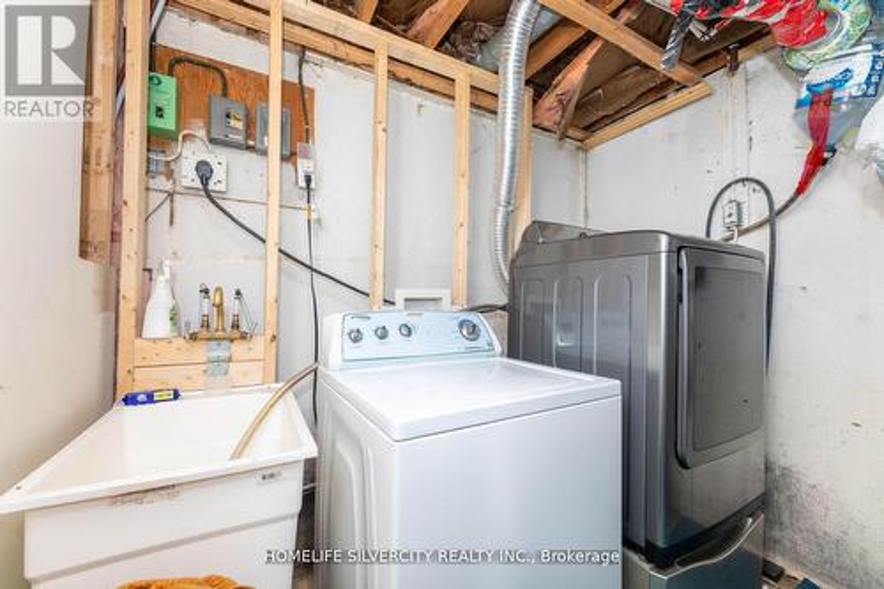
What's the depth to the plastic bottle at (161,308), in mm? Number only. 1321
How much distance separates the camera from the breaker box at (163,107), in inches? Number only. 55.0
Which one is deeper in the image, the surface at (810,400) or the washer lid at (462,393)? surface at (810,400)
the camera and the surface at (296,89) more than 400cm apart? No
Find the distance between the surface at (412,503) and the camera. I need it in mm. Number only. 779
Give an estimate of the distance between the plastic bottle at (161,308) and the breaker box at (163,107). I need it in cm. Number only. 65.5
